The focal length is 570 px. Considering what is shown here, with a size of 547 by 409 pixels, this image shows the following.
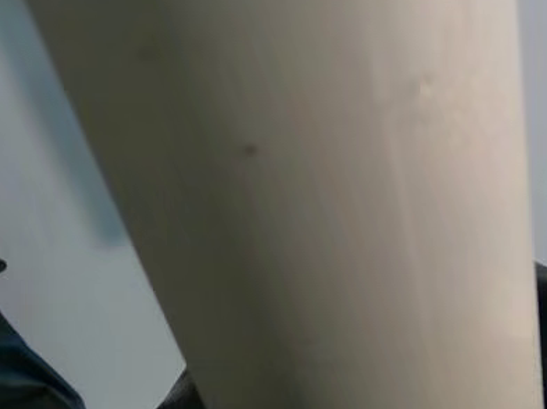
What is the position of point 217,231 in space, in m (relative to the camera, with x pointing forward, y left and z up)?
(0.057, 0.005, -0.003)

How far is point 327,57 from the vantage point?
50mm

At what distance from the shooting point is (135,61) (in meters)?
0.053

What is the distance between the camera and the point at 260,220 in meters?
0.055

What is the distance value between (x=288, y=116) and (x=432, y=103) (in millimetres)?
14

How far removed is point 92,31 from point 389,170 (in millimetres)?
30

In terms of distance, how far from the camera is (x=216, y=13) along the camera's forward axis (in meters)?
0.049

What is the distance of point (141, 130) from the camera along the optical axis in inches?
2.20

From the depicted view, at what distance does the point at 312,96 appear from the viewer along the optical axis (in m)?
0.051

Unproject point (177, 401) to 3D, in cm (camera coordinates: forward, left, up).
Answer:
(6.8, 1.1, -2.3)

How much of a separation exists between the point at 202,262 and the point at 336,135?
2.0cm

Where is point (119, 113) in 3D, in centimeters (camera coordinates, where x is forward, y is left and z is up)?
(5.7, 1.5, 0.9)

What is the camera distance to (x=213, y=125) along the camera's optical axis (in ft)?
0.172

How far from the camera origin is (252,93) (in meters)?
0.051

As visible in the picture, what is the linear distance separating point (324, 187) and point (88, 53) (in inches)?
1.00

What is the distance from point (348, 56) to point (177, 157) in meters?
0.019

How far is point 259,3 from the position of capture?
4.9cm
